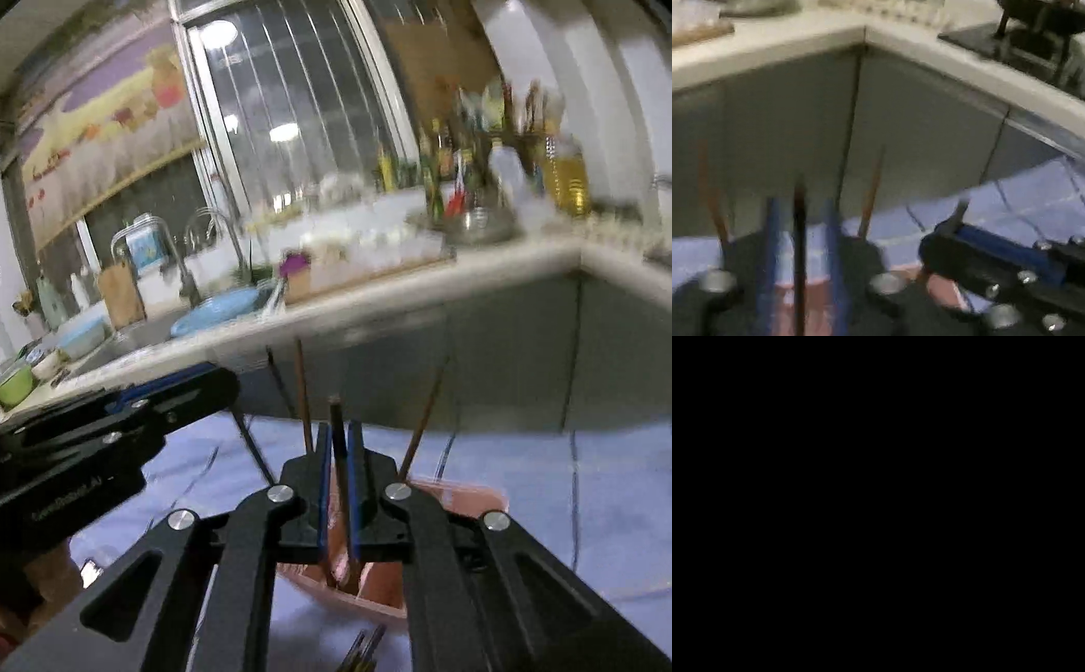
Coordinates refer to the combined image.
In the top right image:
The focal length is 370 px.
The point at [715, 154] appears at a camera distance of 640 mm.
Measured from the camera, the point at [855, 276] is 87 mm away.
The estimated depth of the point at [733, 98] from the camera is 613 mm.
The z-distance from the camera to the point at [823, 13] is 838 mm.
